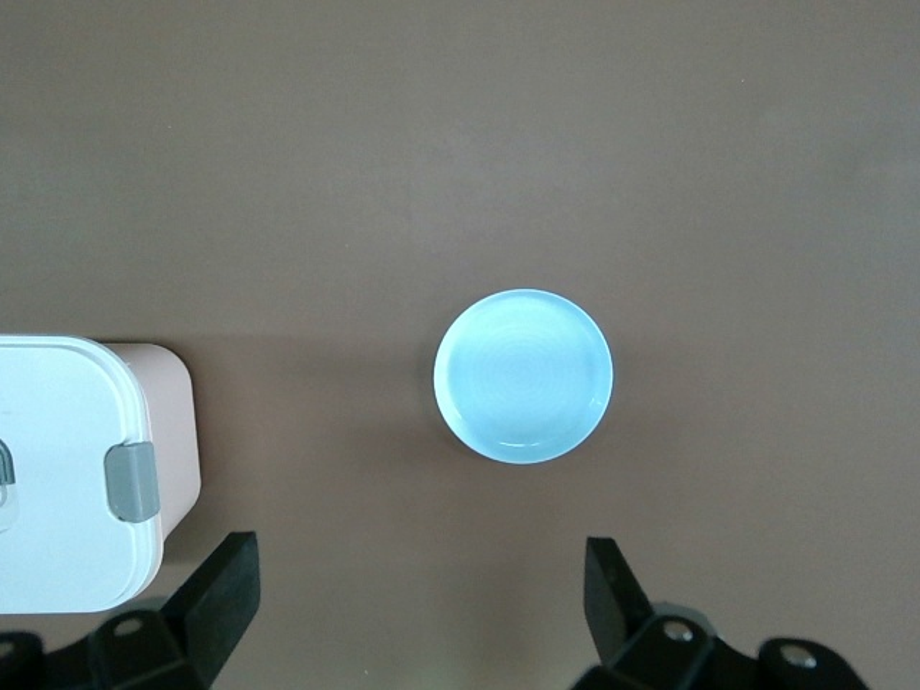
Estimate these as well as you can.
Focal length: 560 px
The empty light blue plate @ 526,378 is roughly 7 in across.
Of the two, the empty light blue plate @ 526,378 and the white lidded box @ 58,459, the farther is the empty light blue plate.
